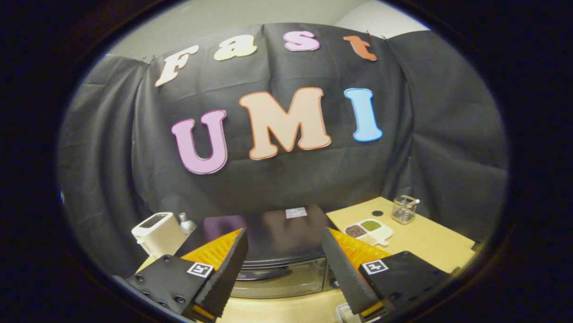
**Which is the more distant of the small bottle near (186, 223) and the spot at pixel (157, 151)?**
the spot at pixel (157, 151)

**From where the camera sits, does the toaster oven near (276, 257) lie nearer than the spot at pixel (255, 226)?**
yes

**Next, the distance between the small bottle near (186, 223) and the toaster oven near (276, 257).**
47.5 cm

**Distance, the spot at pixel (269, 188) to the spot at pixel (286, 180)?**
8.4 cm

